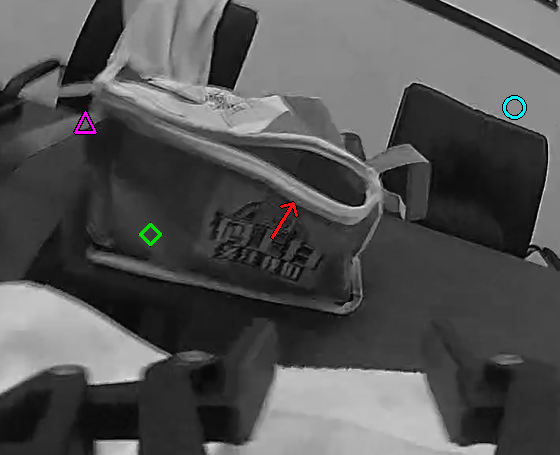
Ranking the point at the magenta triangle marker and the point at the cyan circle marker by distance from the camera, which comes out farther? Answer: the point at the cyan circle marker
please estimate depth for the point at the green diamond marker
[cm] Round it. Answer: 52 cm
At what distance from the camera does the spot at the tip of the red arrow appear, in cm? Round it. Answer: 50 cm
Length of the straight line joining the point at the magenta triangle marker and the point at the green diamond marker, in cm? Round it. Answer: 12 cm
